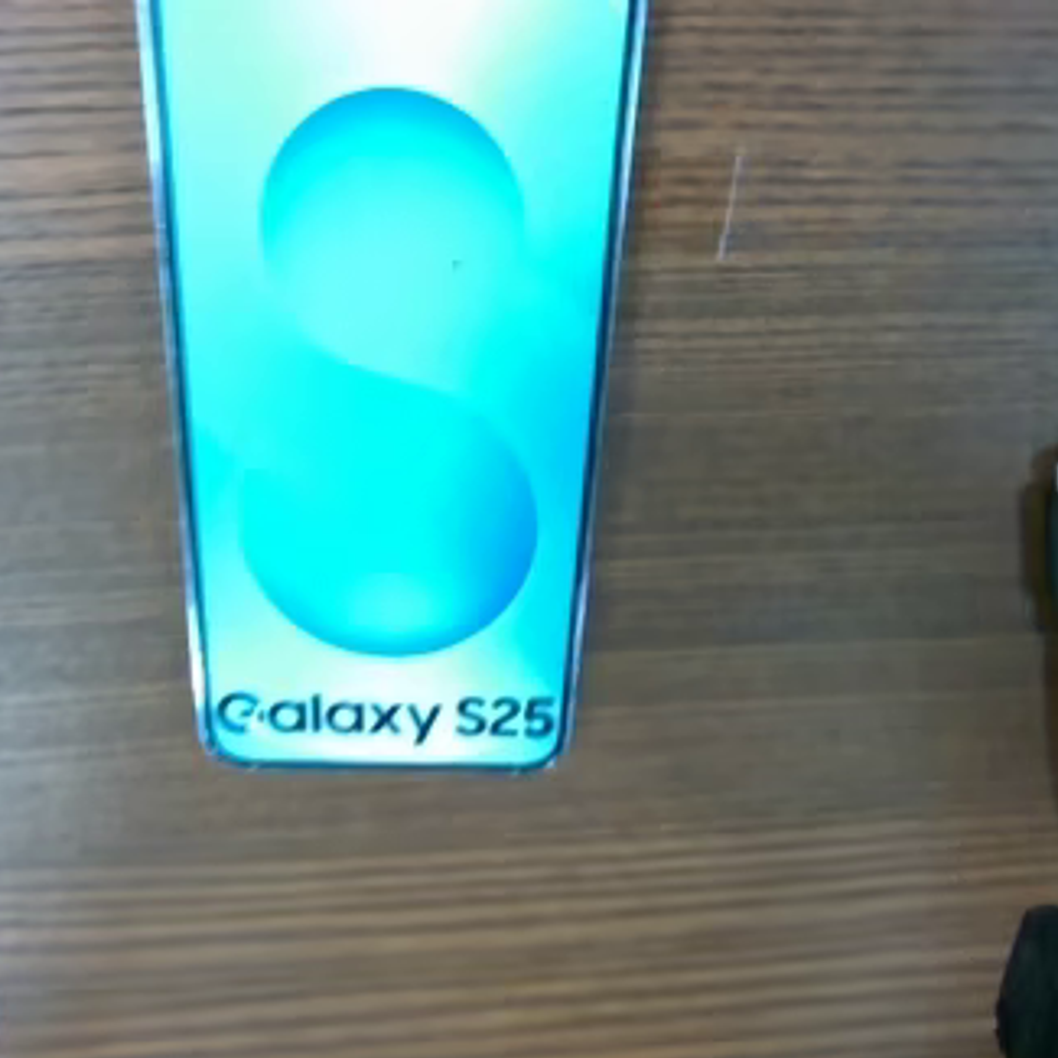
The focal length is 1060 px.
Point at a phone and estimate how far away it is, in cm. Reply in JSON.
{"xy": [392, 135], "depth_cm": 16.0}
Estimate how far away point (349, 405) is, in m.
0.178
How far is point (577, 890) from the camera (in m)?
0.238
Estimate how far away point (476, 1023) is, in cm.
25.4
